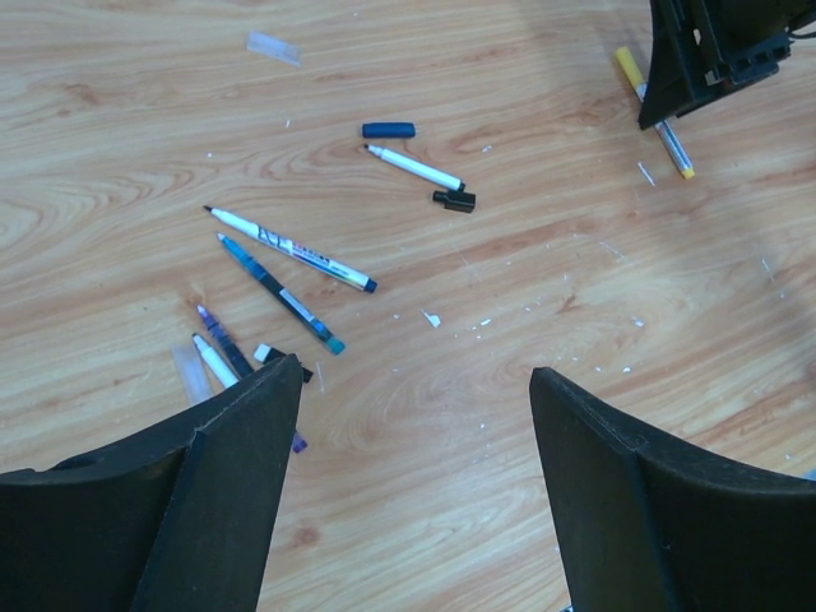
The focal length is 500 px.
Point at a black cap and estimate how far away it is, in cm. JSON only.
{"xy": [457, 200], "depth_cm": 39.4}
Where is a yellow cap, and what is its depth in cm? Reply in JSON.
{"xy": [625, 56], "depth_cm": 47.6}
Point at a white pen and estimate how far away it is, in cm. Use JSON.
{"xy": [389, 156], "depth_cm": 39.4}
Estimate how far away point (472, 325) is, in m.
0.38
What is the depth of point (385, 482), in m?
0.34
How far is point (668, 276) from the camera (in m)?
0.44
